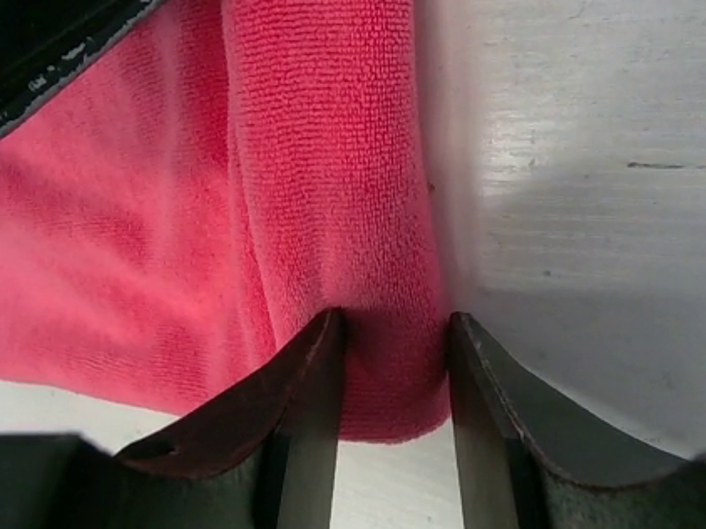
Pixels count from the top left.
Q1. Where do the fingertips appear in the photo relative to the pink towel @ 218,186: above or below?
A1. below

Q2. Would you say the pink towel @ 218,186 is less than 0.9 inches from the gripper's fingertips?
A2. no

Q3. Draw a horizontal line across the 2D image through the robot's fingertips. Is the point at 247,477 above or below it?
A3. below

